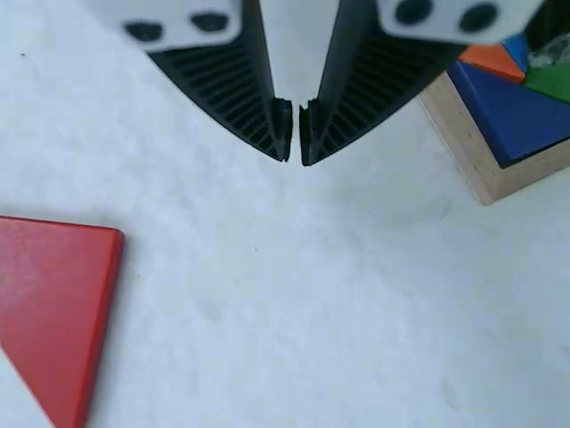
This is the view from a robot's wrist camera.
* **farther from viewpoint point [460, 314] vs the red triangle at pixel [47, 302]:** point [460, 314]
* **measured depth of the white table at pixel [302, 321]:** 13.7 cm
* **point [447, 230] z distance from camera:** 15.5 cm
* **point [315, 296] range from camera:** 14.0 cm
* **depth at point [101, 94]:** 15.3 cm
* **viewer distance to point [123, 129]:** 15.0 cm
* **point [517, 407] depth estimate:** 13.8 cm
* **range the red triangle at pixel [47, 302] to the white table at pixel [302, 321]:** 8.0 cm
